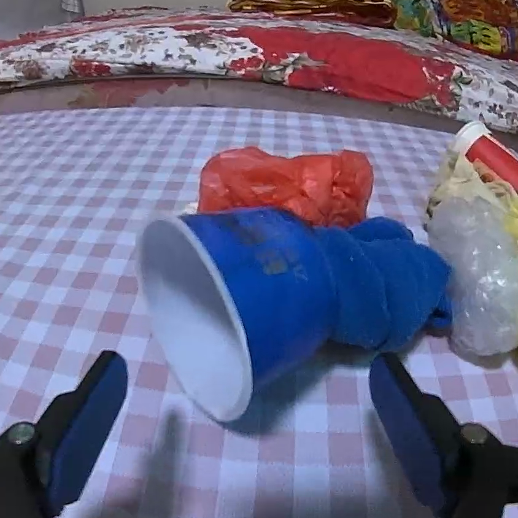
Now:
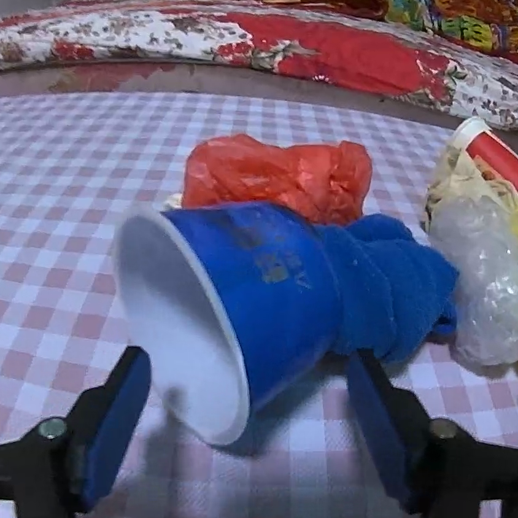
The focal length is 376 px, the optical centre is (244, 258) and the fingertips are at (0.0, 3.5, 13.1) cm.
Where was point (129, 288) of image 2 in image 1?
[151, 287]
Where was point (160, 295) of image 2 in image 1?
[178, 293]
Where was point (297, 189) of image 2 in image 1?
[302, 195]
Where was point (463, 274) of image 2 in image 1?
[457, 270]
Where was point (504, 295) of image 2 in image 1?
[494, 287]
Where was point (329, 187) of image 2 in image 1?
[332, 193]
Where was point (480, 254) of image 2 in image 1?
[473, 250]
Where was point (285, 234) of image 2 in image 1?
[285, 234]
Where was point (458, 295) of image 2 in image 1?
[453, 290]
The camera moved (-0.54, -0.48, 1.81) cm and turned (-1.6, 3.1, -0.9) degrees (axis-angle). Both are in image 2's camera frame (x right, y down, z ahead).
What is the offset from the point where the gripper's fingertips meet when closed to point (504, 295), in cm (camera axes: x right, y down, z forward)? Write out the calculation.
In image 1: (494, 287)
Lens distortion: too large to triangulate
Depth by eye ≈ 13.8 cm
Right of the camera ≈ 11.6 cm
Down from the camera ≈ 1.7 cm
Offset = (right, down, depth) − fingertips = (11.6, 1.7, 13.8) − (0.0, 3.5, 13.1) = (11.6, -1.8, 0.7) cm
Between the fingers? no
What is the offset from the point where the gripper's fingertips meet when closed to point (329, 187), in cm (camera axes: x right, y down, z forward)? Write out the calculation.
In image 1: (332, 193)
Lens distortion: small
With the camera's turn undone = (332, 193) rotated by (1.6, -3.1, 0.9) degrees = (312, 184)
Disparity in x = 312 − 329 = -17 px
Pixels from centre = 312 − 244 = 68 px
Depth = (focal length × move right − pixels from centre × move ahead) ÷ disparity = (376 × (-0.54) − 68 × 1.81) ÷ (-17) = (-203.04 − 123.08) ÷ (-17) = -326.12 ÷ (-17) = 19.2 cm
Right of the camera ≈ 4.5 cm
Down from the camera ≈ -3.7 cm
Offset = (right, down, depth) − fingertips = (4.5, -3.7, 19.2) − (0.0, 3.5, 13.1) = (4.5, -7.2, 6.1) cm
Between the fingers? no
